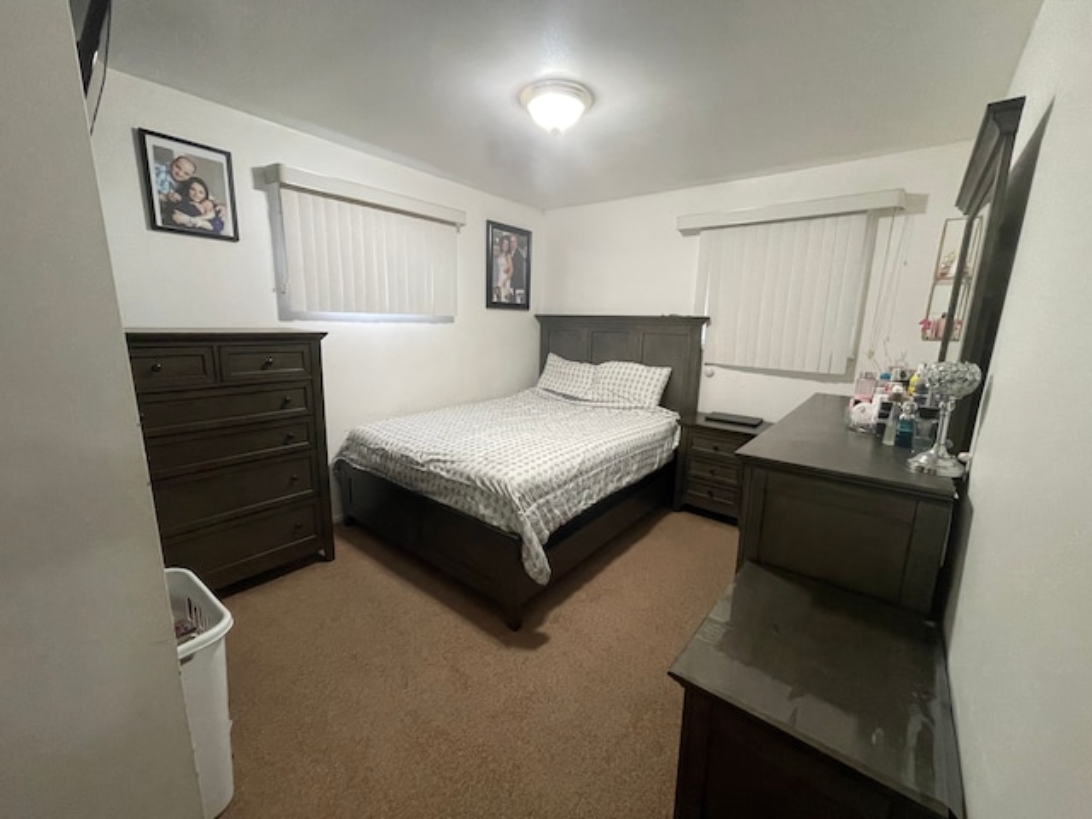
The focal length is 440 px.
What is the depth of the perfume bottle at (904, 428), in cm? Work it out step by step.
Edges: (909, 401), (903, 448)
True size: about 15.7 cm
Apparent size = sqrt((909 - 903)^2 + (448 - 401)^2) = 47 px
Distance = focal length * true size / apparent size = 440 * 15.7 / 47 = 147.0 cm
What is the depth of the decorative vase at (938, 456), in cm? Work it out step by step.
Edges: (957, 361), (934, 475)
True size: about 30.4 cm
Apparent size = sqrt((957 - 934)^2 + (475 - 361)^2) = 116 px
Distance = focal length * true size / apparent size = 440 * 30.4 / 116 = 115.3 cm
